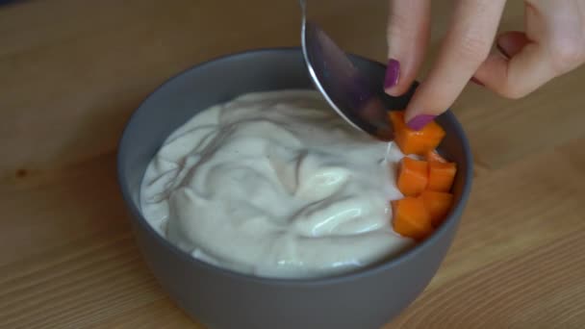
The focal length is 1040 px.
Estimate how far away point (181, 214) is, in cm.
43.4
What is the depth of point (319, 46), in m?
0.47
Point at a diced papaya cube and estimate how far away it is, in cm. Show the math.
Position in the image: (414, 136)
Edges: (393, 126), (438, 143)
Size in pixels = √((438 − 393)² + (143 − 126)²) = 48 px
Real size ≈ 2.1 cm
Distance from the camera = focal length × real size / size in pixels = 1040 × 2.1 / 48 = 45.5 cm
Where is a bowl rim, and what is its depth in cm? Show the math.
Position in the image: (287, 280)
Edges: (116, 156), (454, 225)
Size in pixels = √((454 − 116)² + (225 − 156)²) = 345 px
Real size ≈ 13.2 cm
Distance from the camera = focal length × real size / size in pixels = 1040 × 13.2 / 345 = 39.8 cm
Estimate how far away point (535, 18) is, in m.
0.43
